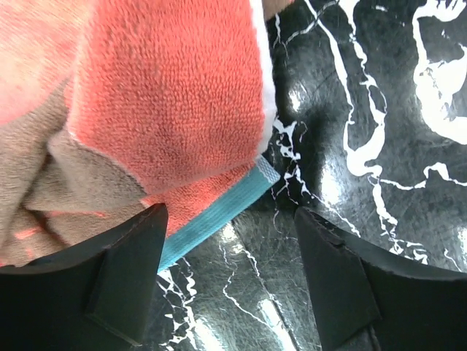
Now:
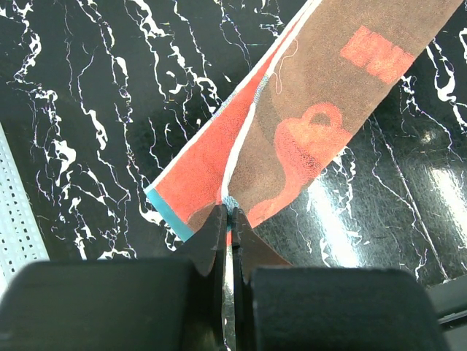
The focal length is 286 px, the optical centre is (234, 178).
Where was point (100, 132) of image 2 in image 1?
out of view
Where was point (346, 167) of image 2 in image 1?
[179, 284]
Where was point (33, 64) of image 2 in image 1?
out of view
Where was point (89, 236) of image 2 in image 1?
out of view
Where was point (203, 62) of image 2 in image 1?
out of view
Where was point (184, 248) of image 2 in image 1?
on the gripper
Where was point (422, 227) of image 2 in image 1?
out of view
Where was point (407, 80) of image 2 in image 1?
[287, 133]
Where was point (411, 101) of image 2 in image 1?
[293, 175]
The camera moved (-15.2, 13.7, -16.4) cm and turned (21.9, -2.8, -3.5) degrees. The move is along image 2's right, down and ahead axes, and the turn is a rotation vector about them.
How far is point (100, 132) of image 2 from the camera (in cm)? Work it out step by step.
In image 1: out of view, so can't triangulate
Depth ≈ 34.5 cm
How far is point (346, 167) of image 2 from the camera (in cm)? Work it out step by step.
In image 1: (179, 284)
Lens distortion: small
Without the rotation = (179, 284) rotated by (-21.9, 2.8, 3.5) degrees = (169, 431)
Parallax in y = 431 − 167 = 264 px
Pixels from centre = 431 − 178 = 253 px
Depth = (focal length × move down − pixels from centre × move ahead) / parallax = (286 × 13.7 − 253 × (-16.4)) / 264 = (3918.2 − (-4149.2)) / 264 = 8067.4 / 264 = 30.6 cm
